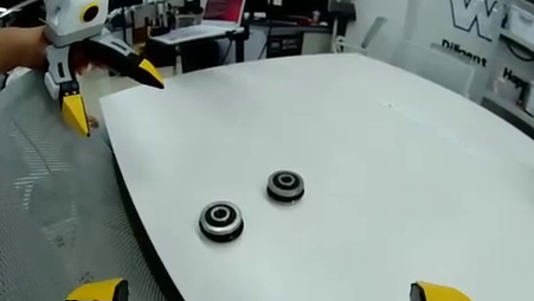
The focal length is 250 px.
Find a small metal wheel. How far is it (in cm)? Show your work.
Location: (220, 221)
Opposite edges: (199, 222), (243, 222)
Size in pixels = 243 − 199 = 44 px
Real size ≈ 4.3 cm
Distance = focal length × real size ÷ size in pixels = 250 × 4.3 ÷ 44 = 24.4 cm
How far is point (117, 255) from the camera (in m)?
0.200
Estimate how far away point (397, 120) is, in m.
0.509
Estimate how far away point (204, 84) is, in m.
0.593
